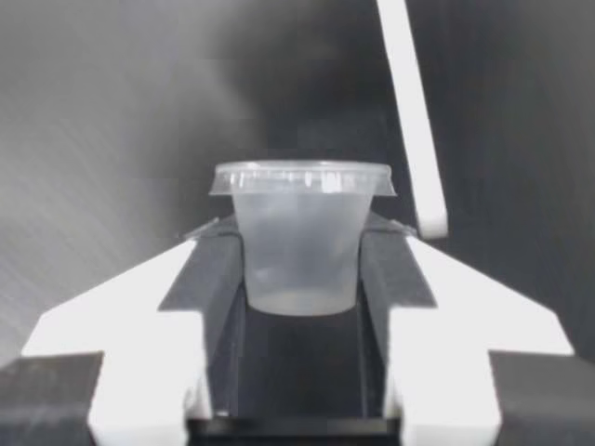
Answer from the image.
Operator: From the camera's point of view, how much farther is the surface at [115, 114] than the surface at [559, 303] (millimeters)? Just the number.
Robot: 56
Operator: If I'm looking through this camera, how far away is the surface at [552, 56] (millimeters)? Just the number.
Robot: 202
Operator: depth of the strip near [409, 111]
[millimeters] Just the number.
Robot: 205
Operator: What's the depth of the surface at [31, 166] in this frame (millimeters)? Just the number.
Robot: 234
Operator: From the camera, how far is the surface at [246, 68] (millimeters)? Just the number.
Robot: 225
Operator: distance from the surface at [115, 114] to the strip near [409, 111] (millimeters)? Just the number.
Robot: 113
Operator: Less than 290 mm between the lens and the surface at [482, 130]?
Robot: yep
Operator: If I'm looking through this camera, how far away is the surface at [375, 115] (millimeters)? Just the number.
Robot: 208
